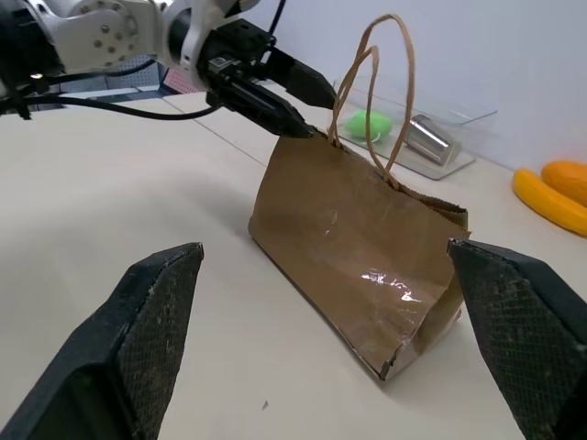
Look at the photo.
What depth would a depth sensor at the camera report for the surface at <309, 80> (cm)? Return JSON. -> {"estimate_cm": 28.8}
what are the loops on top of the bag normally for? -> carrying the bag by hand
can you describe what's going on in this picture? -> a robot arm is reaching in from the upper left with its black gripper at a brown paper bag, which is tipped at an angle over a white table. behind it there's a clear tray with a bright green item and a silver cylinder, plus some yellow and orange objects off to the right. two dark gripper fingers poke in from the bottom corners.
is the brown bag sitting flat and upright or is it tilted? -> it's tilted
